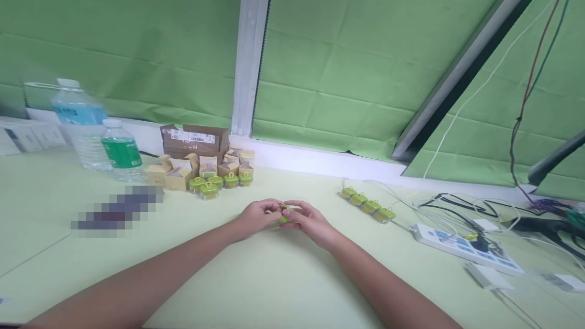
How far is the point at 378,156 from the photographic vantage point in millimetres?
867

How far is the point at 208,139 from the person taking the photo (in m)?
0.515

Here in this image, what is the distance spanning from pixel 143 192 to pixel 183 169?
0.393 feet

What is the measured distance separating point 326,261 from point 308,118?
66.2 cm

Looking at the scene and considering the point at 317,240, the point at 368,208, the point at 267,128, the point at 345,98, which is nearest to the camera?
the point at 317,240

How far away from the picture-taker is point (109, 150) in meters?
0.420

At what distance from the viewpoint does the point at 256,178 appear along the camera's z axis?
67.7 cm

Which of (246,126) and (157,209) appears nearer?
(157,209)

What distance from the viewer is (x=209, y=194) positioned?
466 millimetres

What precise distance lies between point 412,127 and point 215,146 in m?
0.836

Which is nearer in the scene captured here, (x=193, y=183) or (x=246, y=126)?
(x=193, y=183)

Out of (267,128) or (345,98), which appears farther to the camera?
(267,128)

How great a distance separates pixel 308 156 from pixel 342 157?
0.515 feet

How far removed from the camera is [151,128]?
73.7cm

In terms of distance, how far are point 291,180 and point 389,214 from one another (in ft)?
1.216

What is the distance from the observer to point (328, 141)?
2.670ft

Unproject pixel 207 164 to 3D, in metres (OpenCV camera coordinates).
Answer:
(-0.279, 0.002, 0.537)

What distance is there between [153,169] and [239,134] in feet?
1.194

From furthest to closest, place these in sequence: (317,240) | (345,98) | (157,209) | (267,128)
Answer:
(267,128) > (345,98) > (157,209) > (317,240)

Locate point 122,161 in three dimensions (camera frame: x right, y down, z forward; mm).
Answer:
(-464, -12, 448)

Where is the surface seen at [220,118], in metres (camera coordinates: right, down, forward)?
(-0.326, -0.275, 0.746)

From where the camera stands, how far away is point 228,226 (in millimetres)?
319

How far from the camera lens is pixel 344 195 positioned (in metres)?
0.615
